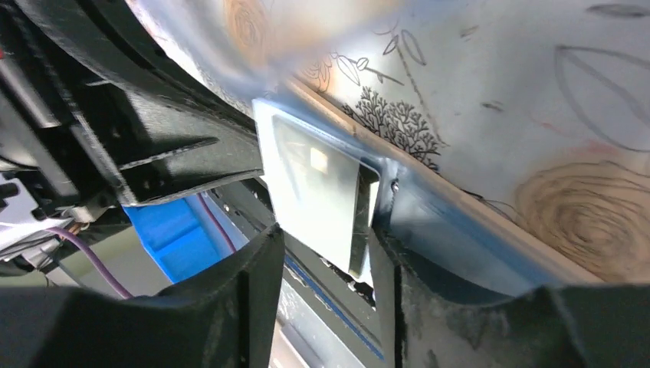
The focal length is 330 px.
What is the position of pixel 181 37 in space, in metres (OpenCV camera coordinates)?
(-0.098, -0.100, 0.219)

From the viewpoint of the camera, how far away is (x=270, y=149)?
0.154 meters

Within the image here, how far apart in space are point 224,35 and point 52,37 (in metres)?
0.071

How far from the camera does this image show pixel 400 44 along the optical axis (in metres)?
0.091

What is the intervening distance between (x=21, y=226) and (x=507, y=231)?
42.5 cm

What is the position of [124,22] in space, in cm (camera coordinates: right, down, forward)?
(-9.6, -7.8, 15.5)

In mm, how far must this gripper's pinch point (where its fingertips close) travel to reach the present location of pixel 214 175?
69

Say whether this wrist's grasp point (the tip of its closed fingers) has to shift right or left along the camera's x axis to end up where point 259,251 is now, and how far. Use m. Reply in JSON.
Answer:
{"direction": "left", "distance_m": 0.021}

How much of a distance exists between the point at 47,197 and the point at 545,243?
0.414 metres

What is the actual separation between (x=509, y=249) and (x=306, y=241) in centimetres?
11.0

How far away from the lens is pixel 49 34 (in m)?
0.125

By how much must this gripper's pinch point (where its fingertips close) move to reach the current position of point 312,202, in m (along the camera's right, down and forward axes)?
(-0.007, -0.012, 0.009)

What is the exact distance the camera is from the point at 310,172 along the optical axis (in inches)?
5.79

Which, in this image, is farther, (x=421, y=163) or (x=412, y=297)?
(x=421, y=163)

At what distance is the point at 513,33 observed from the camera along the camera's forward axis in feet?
0.224

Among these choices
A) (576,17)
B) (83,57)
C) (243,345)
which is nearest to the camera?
(576,17)

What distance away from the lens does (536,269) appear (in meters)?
0.094

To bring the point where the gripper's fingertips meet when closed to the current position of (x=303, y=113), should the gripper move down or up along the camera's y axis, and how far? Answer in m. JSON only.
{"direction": "up", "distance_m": 0.049}

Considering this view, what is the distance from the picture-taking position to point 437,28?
0.080 metres

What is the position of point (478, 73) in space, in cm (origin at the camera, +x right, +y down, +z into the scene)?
(3.6, -2.7, 7.8)

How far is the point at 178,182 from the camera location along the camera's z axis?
0.579 ft

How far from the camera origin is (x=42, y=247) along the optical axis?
660 mm

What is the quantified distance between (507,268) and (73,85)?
0.181m

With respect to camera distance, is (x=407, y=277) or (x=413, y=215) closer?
(x=407, y=277)

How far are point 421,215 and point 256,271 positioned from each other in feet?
0.201

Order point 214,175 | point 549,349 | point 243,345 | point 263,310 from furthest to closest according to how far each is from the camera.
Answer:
point 214,175 > point 263,310 > point 243,345 > point 549,349
